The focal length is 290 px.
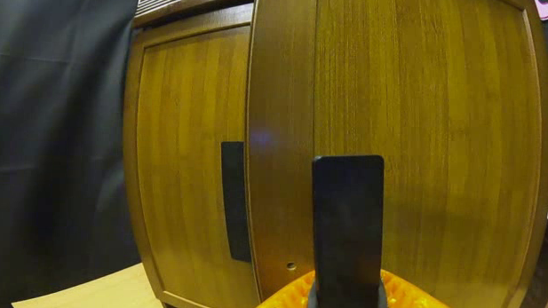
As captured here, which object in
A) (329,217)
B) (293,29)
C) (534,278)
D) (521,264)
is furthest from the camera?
(534,278)

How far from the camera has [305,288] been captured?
0.407 feet

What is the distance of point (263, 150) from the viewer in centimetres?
14.7

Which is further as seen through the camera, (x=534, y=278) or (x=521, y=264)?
(x=534, y=278)

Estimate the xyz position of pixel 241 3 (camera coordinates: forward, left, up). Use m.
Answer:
(0.326, 0.055, 0.221)

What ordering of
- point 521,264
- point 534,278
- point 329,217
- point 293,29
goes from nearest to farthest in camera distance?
point 329,217
point 293,29
point 521,264
point 534,278

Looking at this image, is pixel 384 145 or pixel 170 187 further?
pixel 170 187

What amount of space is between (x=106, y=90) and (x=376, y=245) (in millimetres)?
1231

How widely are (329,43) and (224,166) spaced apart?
0.601ft

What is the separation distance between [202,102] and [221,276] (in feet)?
0.884

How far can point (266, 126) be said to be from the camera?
5.79 inches

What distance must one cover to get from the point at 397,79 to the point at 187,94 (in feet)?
0.914

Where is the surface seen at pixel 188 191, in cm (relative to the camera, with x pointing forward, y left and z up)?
(36.9, 11.7, -5.7)

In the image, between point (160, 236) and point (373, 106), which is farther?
point (160, 236)

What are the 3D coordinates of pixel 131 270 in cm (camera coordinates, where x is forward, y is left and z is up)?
(70.6, 44.6, -38.6)

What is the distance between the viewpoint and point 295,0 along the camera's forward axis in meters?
0.145

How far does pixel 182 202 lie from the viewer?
37.6 cm

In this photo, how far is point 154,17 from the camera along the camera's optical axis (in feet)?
1.211

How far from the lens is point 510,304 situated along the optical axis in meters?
0.186

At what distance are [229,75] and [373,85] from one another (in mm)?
215

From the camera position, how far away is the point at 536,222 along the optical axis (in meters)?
0.180

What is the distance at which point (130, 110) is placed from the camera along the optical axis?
40.1 centimetres
